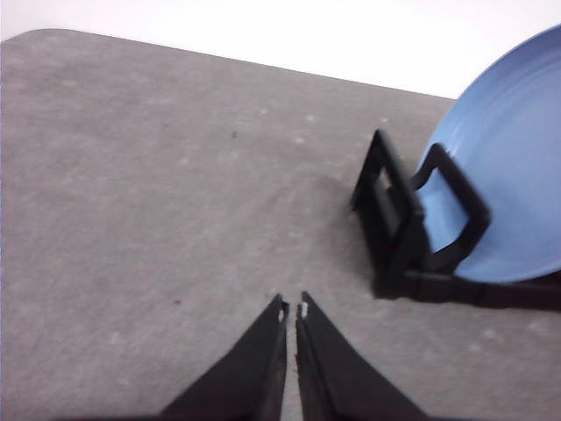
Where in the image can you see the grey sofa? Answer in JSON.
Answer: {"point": null}
Length of the straight line joining the spot at x=522, y=270 and the spot at x=102, y=94 (centimeters)? Answer in JSON.
Answer: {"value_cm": 47.3}
Where along the depth axis is the spot at x=314, y=86, counting from the camera (centimeters)? Answer in JSON.
Answer: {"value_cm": 64.6}
How far away from the viewer does the blue plate seen at x=505, y=174 sit (centimeters)? Answer in JSON.
Answer: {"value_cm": 32.3}
